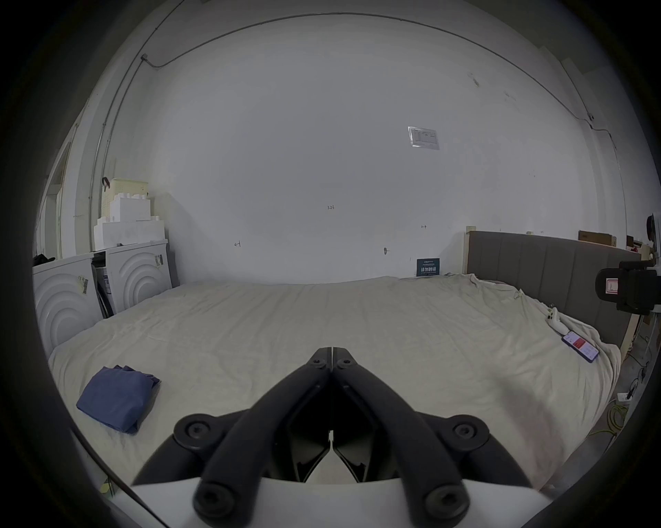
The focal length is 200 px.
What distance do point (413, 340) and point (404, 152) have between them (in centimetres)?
116.6

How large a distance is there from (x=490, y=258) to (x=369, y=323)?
2.762 ft

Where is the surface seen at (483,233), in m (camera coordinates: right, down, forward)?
(0.915, -0.185, 0.936)

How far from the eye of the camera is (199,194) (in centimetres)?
117.3

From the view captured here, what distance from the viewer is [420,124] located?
1.057 metres

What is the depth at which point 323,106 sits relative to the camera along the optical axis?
3.453 ft

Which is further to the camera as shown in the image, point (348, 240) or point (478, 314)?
point (348, 240)

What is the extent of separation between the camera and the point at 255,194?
1.174 metres

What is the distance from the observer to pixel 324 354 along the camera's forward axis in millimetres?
103

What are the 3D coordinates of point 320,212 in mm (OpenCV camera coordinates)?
(-67, -327, 1190)

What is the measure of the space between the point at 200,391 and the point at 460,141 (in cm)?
189.6

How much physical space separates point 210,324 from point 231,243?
0.763m

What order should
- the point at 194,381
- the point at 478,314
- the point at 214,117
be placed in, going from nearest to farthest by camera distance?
the point at 194,381, the point at 478,314, the point at 214,117

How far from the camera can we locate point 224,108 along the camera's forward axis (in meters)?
1.043

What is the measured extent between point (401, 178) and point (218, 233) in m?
1.296

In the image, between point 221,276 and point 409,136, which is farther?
point 221,276

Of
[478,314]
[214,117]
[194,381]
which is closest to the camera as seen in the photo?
[194,381]

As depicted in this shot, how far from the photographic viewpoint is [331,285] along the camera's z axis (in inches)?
44.27

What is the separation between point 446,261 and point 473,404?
114.7 centimetres

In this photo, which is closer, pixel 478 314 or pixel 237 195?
pixel 478 314

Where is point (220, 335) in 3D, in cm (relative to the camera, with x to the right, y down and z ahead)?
(-35.7, 22.9, 53.8)

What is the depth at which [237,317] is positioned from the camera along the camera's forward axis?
0.674 m

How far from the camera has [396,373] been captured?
1.253 ft
